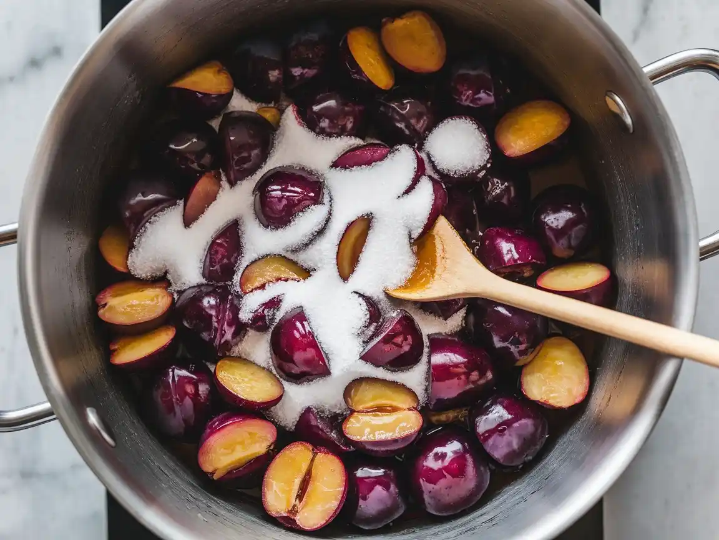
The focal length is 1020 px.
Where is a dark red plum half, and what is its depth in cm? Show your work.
Pixel: (447, 472)
Edges: (444, 515), (452, 425)
Size in the image = √((452 − 444)² + (515 − 425)²) = 90 px
Real size ≈ 4.0 cm
Distance = focal length × real size ÷ size in the image = 1020 × 4.0 ÷ 90 = 45.3 cm
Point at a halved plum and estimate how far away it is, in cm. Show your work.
Pixel: (304, 487)
Edges: (283, 524), (326, 449)
Size in the image = √((326 − 283)² + (524 − 449)²) = 86 px
Real size ≈ 3.9 cm
Distance = focal length × real size ÷ size in the image = 1020 × 3.9 ÷ 86 = 46.3 cm
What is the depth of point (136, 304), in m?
0.47
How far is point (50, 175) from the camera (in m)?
0.42
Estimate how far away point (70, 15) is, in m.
0.52
